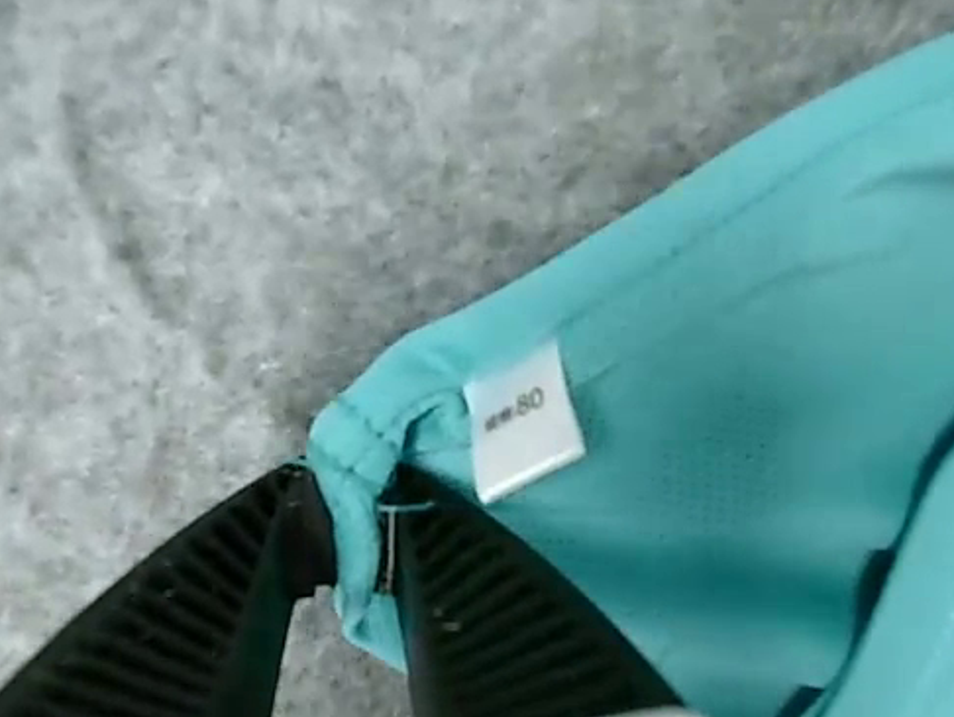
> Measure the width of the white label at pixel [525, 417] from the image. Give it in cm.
1.3
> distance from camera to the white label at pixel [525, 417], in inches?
4.4
